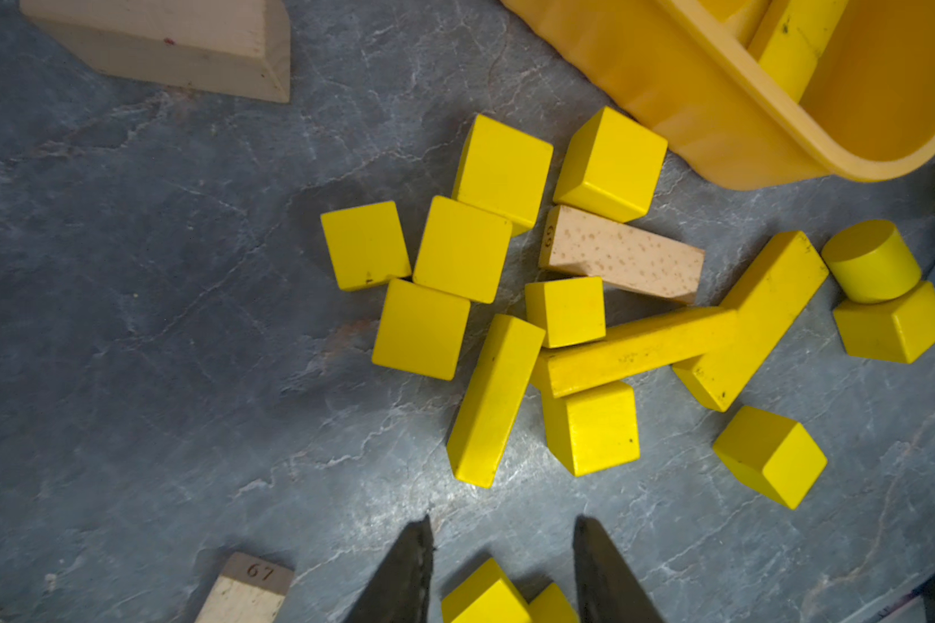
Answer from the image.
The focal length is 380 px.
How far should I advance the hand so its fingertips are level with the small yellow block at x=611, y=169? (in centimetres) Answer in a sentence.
Only counting the approach direction, the small yellow block at x=611, y=169 is forward of the fingertip plane by 9.3 cm.
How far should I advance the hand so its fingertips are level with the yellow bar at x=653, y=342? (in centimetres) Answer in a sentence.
Only counting the approach direction, the yellow bar at x=653, y=342 is forward of the fingertip plane by 7.4 cm.
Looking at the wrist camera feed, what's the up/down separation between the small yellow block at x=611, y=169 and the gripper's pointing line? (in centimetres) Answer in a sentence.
In the eye-in-hand camera, the up/down gap between the gripper's aim and the small yellow block at x=611, y=169 is 7.3 cm up.
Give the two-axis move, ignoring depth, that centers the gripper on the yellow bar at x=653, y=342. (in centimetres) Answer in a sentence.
Lining the jaws up with the yellow bar at x=653, y=342 requires a translation of 6.5 cm to the right and 1.2 cm up.
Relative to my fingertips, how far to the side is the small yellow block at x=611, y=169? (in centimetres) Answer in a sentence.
The left/right gap between the gripper fingers and the small yellow block at x=611, y=169 measures 4.5 cm to the right.
